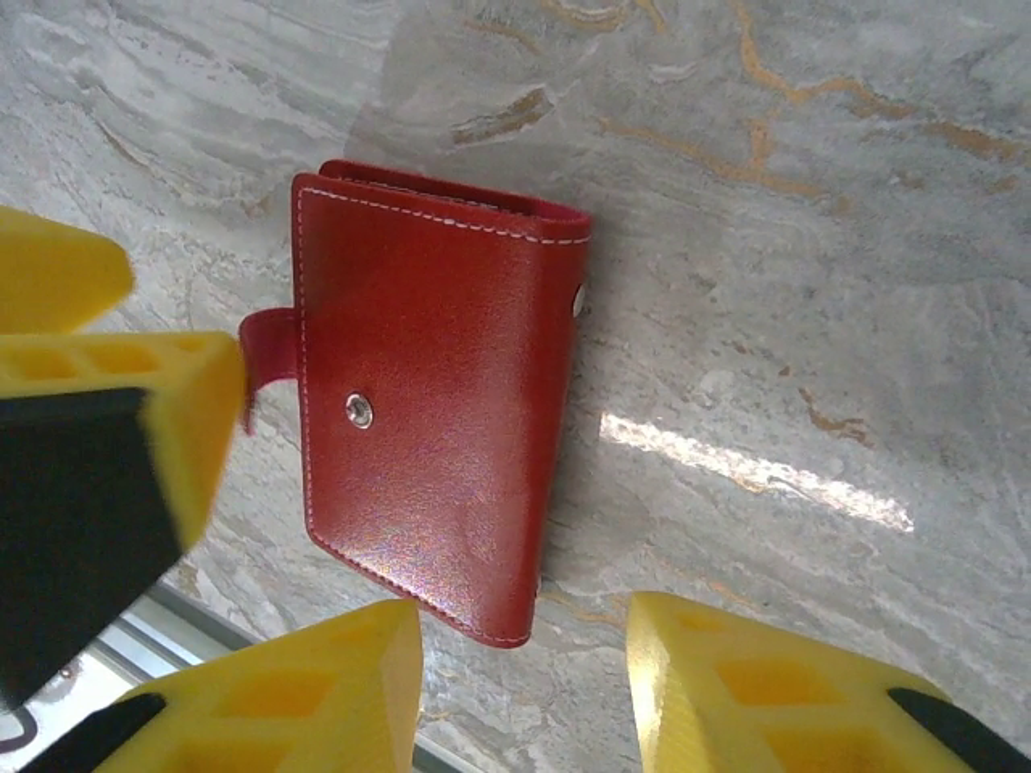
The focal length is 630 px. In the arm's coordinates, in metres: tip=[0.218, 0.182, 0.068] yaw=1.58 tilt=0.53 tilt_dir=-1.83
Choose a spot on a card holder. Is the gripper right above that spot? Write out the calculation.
Card holder: at (424, 338)
Going straight down, the gripper lands at: (649, 475)
Error right in the picture ~ -0.045 m
Error up in the picture ~ 0.031 m
Picture right, in the arm's axes = (cos(yaw), sin(yaw)) = (cos(1.58), sin(1.58)) = (-0.009, 1.000)
Picture up, in the arm's axes = (-sin(yaw), cos(yaw)) = (-1.000, -0.009)
Move = error right * picture right + error up * picture up = -0.045 * (-0.009, 1.000) + 0.031 * (-1.000, -0.009) = (-0.031, -0.045) m
Goal = tip + move = (0.218, 0.182) + (-0.031, -0.045) = (0.187, 0.137) m
Length of the move = sqrt((-0.031)**2 + (-0.045)**2) = 0.055 m
Lined up (within 0.02 m)? 0.055 >= 0.02, so no
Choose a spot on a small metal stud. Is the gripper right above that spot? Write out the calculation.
Small metal stud: at (360, 409)
Going straight down, the gripper lands at: (649, 475)
Error right in the picture ~ -0.068 m
Error up in the picture ~ 0.011 m
Picture right, in the arm's axes = (cos(yaw), sin(yaw)) = (cos(1.58), sin(1.58)) = (-0.009, 1.000)
Picture up, in the arm's axes = (-sin(yaw), cos(yaw)) = (-1.000, -0.009)
Move = error right * picture right + error up * picture up = -0.068 * (-0.009, 1.000) + 0.011 * (-1.000, -0.009) = (-0.010, -0.068) m
Goal = tip + move = (0.218, 0.182) + (-0.010, -0.068) = (0.208, 0.114) m
Length of the move = sqrt((-0.010)**2 + (-0.068)**2) = 0.069 m
Lined up (within 0.02 m)? 0.069 >= 0.02, so no
